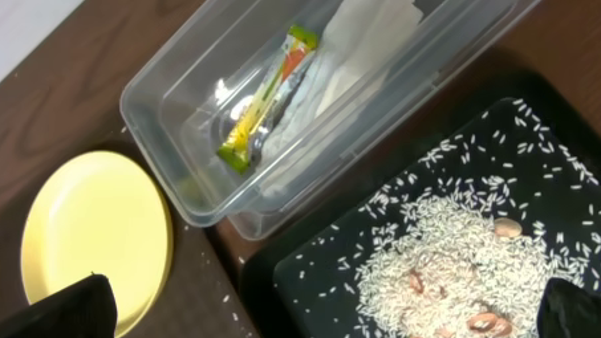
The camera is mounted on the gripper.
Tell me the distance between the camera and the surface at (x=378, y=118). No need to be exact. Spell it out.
Three hundred thirty-eight millimetres
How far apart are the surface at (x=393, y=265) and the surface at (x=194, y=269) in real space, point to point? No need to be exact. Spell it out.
One hundred eighty-three millimetres
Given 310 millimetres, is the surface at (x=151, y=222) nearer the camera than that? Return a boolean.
False
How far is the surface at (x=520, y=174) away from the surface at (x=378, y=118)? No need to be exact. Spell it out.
One hundred thirteen millimetres
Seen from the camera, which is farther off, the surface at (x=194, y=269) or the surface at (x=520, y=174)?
The surface at (x=194, y=269)
